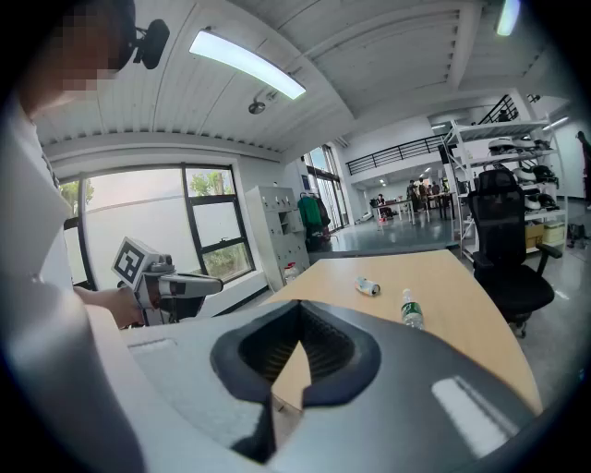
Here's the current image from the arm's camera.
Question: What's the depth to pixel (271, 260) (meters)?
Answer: about 2.281 m

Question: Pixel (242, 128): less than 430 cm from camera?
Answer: yes

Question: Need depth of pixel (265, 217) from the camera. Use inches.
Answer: about 84.3 in

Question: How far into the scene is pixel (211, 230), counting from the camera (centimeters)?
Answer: about 215.5 cm

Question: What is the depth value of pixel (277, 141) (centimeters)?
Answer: about 249.5 cm

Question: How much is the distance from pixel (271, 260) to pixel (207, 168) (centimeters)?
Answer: about 202.0 cm

